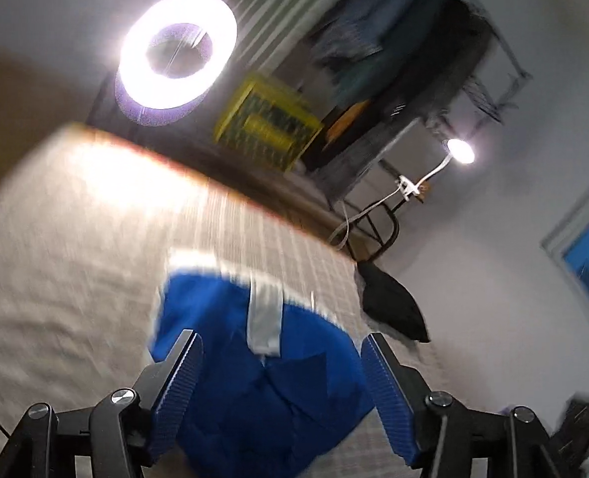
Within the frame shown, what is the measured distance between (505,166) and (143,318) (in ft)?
6.36

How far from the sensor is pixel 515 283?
120.0 cm

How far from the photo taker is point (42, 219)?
1.133ft

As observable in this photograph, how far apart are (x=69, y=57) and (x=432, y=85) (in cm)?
178.3

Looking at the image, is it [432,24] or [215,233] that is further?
[432,24]

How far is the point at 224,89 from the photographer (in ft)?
3.48

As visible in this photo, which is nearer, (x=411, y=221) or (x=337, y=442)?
(x=337, y=442)

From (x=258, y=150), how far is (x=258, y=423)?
1.03m

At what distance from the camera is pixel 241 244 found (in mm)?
603

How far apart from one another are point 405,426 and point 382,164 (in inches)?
57.98

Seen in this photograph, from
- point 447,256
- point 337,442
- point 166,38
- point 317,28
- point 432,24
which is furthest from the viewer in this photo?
point 447,256

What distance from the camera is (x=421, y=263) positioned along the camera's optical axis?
5.634 ft

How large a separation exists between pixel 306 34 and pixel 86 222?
1.04 metres

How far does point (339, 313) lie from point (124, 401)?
61.6 cm

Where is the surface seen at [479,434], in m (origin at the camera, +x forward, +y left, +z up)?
(0.065, -0.056, -0.056)

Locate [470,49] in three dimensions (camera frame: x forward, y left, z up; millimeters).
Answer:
(866, -677, 738)

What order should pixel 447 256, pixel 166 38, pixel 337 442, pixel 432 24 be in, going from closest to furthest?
pixel 337 442 < pixel 166 38 < pixel 432 24 < pixel 447 256

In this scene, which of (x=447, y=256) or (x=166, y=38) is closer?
(x=166, y=38)

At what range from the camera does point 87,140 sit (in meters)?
0.52

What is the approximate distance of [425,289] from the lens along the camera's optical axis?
161.3cm

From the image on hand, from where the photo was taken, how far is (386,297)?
2.616 feet

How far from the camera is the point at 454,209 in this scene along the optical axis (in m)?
1.69

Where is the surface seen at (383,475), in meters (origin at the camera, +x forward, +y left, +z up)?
(0.395, -0.162, -0.401)
